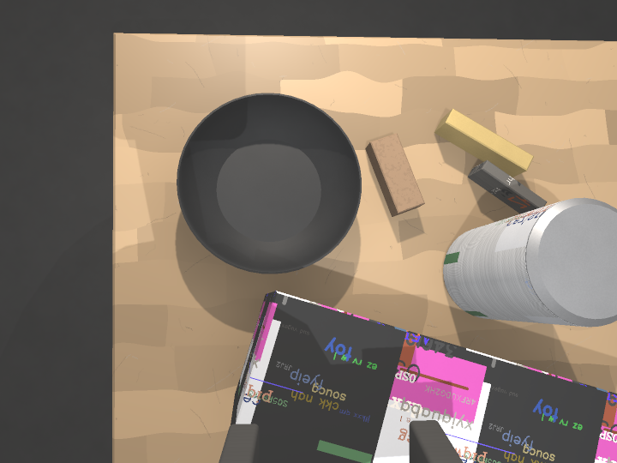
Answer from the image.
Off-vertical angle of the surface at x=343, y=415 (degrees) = 90
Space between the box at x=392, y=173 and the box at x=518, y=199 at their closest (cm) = 4.5
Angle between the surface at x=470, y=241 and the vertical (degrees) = 0
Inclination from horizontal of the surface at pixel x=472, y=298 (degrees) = 90
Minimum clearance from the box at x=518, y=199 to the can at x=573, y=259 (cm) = 2.0
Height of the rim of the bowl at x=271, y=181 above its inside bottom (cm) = 2.7
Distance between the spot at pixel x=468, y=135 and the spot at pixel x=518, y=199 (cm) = 5.8
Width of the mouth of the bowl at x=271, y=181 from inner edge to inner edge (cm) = 11.8
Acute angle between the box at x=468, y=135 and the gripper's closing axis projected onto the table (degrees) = 30
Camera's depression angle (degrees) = 80
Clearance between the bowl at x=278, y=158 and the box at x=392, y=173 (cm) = 2.0
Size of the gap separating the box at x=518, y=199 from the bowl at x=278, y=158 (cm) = 8.8
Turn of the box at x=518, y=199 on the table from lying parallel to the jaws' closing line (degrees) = 35
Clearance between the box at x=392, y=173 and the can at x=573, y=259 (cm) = 3.5
